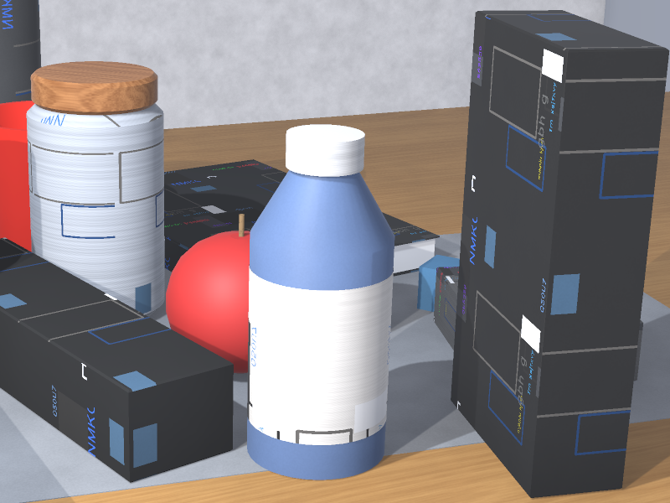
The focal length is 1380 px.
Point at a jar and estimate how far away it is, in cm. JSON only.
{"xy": [99, 177], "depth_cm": 65.4}
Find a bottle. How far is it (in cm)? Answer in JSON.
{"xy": [319, 313], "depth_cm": 51.8}
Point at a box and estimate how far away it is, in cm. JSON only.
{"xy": [555, 243], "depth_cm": 49.9}
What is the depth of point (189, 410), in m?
0.541
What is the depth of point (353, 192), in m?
0.521
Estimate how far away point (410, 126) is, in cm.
113.4
